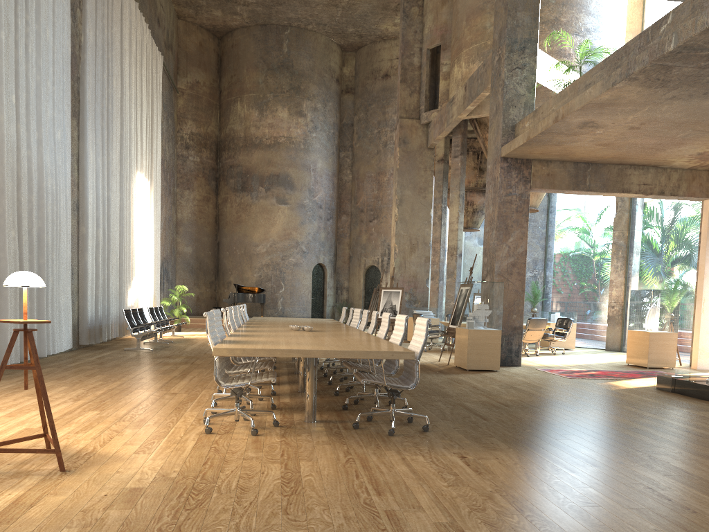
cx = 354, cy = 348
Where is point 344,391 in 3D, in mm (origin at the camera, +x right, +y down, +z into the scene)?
(-127, 550, 7713)

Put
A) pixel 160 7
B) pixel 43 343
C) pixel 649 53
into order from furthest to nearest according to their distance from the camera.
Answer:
pixel 160 7, pixel 43 343, pixel 649 53

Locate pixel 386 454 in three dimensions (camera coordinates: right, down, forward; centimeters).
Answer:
(24, 81, 464)

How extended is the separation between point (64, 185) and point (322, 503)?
964cm

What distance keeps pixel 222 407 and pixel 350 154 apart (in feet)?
70.7

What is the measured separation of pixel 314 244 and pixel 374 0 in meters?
8.93

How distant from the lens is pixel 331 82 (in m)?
24.6

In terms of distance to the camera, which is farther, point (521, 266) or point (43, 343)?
point (521, 266)

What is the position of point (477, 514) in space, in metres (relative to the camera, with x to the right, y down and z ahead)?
(0.68, 0.92, 3.37)

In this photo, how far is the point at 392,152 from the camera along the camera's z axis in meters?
24.5

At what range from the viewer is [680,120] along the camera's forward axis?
8642 millimetres

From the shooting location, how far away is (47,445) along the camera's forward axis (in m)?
4.42

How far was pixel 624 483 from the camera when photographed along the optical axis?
4.06 meters

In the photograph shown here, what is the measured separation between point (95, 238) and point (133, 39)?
643cm

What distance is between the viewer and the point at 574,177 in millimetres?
11353

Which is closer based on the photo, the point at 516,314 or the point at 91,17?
the point at 516,314

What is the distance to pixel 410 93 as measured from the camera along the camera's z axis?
58.5ft

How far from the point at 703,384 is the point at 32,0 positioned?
11257mm

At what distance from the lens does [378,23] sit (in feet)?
75.3

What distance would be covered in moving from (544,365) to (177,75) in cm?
1876

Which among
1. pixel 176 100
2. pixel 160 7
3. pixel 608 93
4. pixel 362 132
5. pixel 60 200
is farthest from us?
pixel 362 132

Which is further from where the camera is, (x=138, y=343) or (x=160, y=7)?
(x=160, y=7)

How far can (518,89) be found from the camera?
36.4 feet
